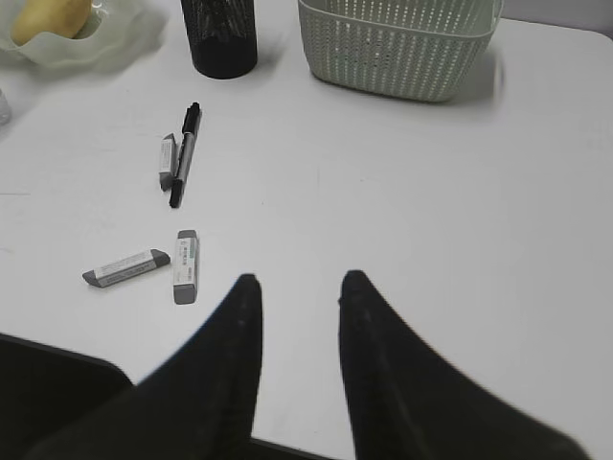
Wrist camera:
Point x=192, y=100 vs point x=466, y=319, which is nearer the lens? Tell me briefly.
The closer one is point x=466, y=319.
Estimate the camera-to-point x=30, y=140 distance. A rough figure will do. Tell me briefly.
Looks like 0.45 metres.
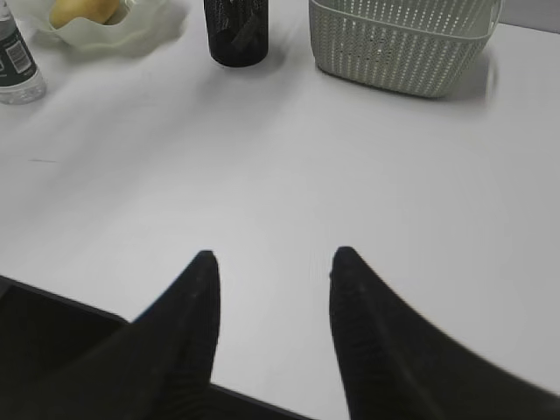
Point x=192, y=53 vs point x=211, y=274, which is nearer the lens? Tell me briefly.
The closer one is point x=211, y=274.
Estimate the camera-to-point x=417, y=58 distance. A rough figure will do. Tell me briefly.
Looks like 0.45 metres.
